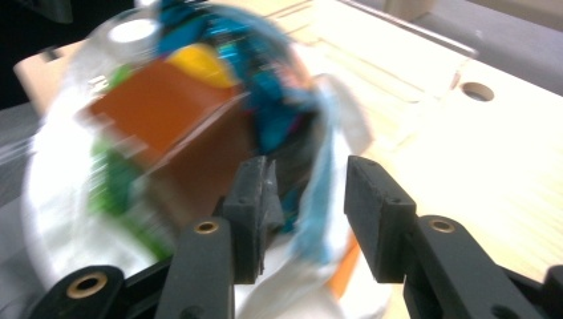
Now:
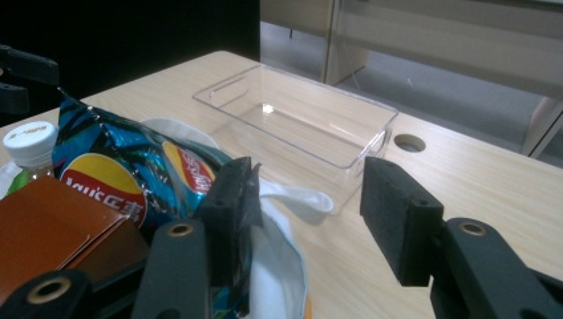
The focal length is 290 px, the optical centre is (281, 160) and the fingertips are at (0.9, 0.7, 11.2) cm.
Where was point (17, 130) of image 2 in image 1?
[124, 26]
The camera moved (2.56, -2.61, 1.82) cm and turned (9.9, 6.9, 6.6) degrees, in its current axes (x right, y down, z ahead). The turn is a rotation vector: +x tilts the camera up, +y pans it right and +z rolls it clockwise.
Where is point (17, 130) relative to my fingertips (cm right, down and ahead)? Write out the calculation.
Match in image 1: (124, 26)
Lens distortion: small
With the camera's turn undone = (124, 26) rotated by (-9.9, -6.9, -6.6) degrees = (74, 96)
Disparity in x = 74 - 17 = 57 px
Pixels from centre = 74 - 281 = -207 px
Depth = (focal length · move right - pixels from centre · move ahead) / disparity = (290 · 2.56 - (-207) · 1.82) / 57 = (742.4 - (-376.74)) / 57 = 1119.14 / 57 = 19.6 cm
Right of the camera ≈ -18.0 cm
Down from the camera ≈ -2.0 cm
Offset = (right, down, depth) - fingertips = (-18.0, -2.0, 19.6) - (0.9, 0.7, 11.2) = (-18.9, -2.7, 8.4) cm
Is that point where the fingertips would close? no
